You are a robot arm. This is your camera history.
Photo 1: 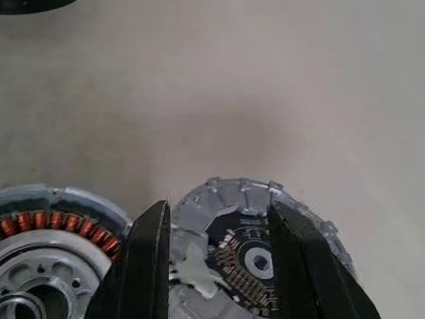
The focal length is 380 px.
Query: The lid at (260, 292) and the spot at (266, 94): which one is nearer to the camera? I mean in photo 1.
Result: The lid at (260, 292).
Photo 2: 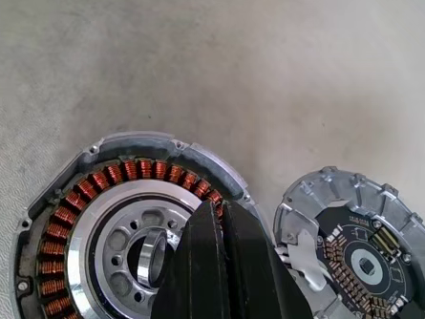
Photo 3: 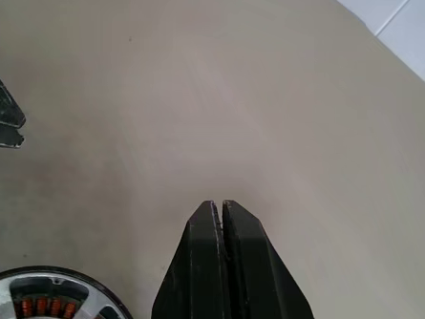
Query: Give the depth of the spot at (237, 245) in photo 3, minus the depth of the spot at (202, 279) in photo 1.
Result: -6.2 cm.
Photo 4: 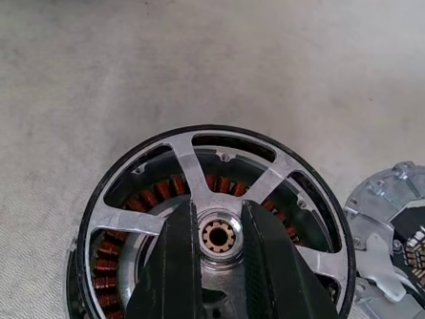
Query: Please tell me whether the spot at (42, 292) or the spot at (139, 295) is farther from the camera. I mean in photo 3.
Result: The spot at (139, 295).
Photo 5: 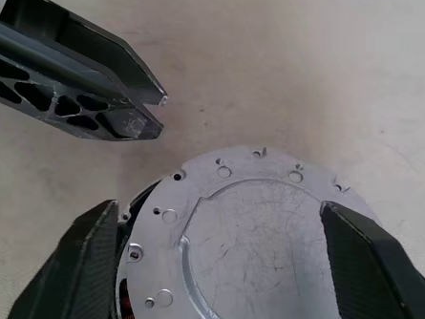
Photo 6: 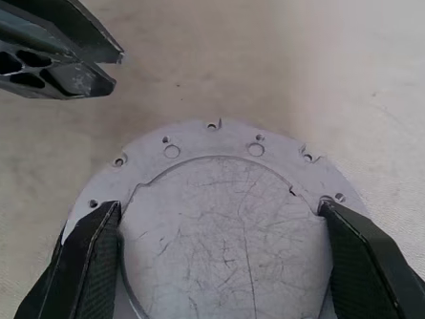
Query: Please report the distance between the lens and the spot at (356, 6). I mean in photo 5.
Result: 24.8 cm.
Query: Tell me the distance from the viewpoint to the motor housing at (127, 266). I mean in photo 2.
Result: 11.9 cm.
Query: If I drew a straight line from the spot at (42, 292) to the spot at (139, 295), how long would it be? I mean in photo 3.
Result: 5.8 cm.
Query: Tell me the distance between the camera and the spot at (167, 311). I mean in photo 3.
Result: 6.7 cm.
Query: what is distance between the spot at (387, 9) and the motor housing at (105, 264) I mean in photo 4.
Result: 23.6 cm.
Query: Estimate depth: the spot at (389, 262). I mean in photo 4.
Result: 12.9 cm.
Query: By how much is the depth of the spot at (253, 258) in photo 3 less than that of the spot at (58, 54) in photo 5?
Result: 3.1 cm.
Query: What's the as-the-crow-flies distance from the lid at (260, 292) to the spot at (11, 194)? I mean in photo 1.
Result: 10.2 cm.
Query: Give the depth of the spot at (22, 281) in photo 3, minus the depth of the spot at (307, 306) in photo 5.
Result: 4.5 cm.
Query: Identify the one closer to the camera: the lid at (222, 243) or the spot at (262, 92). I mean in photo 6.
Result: The lid at (222, 243).
